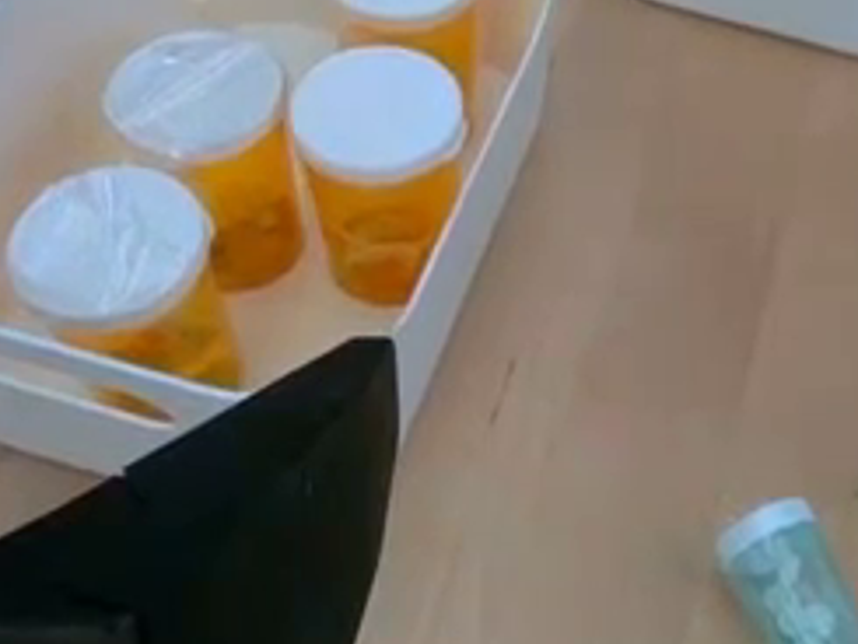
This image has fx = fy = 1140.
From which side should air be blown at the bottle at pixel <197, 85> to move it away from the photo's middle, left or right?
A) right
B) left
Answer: A
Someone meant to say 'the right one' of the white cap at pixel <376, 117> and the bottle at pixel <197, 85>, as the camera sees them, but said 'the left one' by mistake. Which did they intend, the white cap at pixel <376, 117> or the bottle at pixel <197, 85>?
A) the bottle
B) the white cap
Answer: B
